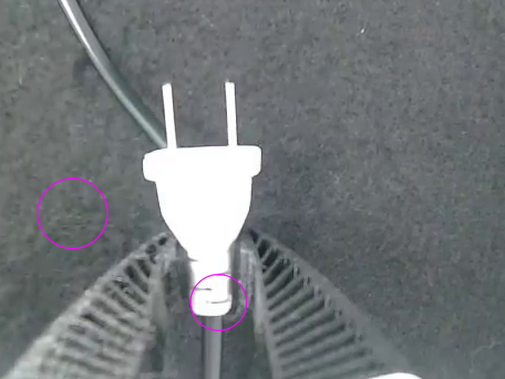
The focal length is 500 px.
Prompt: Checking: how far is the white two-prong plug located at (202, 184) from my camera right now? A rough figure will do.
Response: 11 centimeters.

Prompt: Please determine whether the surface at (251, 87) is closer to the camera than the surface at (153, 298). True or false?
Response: False.

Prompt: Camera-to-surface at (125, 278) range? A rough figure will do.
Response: 11 centimeters.

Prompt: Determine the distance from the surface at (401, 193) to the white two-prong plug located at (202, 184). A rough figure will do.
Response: 7 centimeters.

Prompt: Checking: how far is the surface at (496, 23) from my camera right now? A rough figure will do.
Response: 16 centimeters.

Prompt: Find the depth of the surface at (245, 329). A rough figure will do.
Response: 15 centimeters.

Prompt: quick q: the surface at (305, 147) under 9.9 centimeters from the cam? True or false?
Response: False.

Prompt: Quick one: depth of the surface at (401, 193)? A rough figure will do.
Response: 16 centimeters.

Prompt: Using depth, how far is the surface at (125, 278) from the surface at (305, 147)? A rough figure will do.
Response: 7 centimeters.

